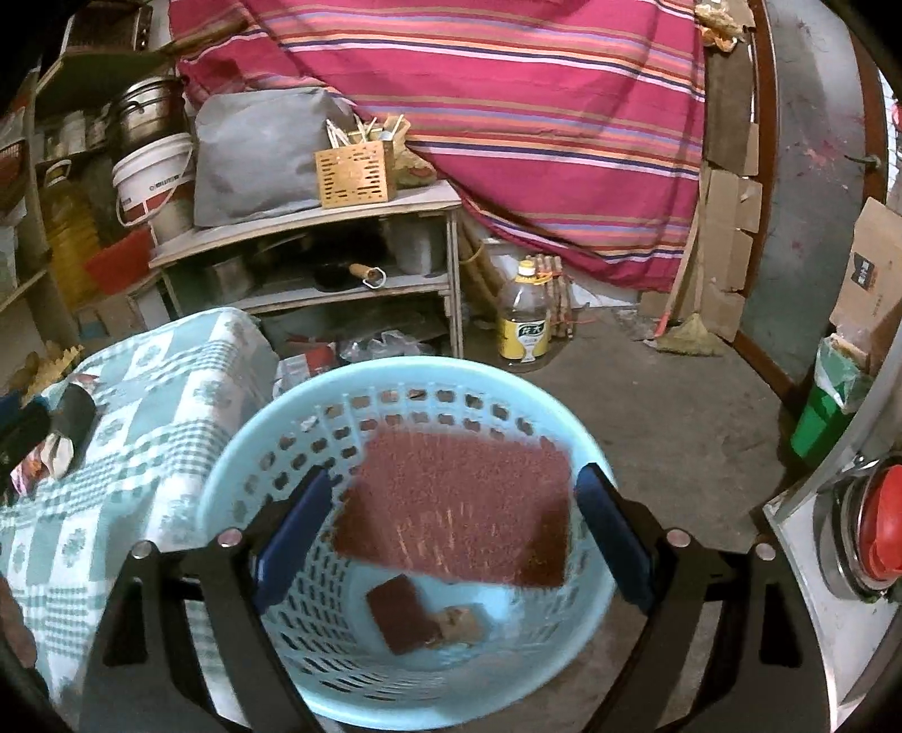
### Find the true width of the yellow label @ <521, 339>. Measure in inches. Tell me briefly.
That'd be about 6.0in.

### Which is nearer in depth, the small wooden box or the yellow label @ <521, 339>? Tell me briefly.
The closer one is the small wooden box.

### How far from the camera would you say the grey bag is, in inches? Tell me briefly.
22.3in.

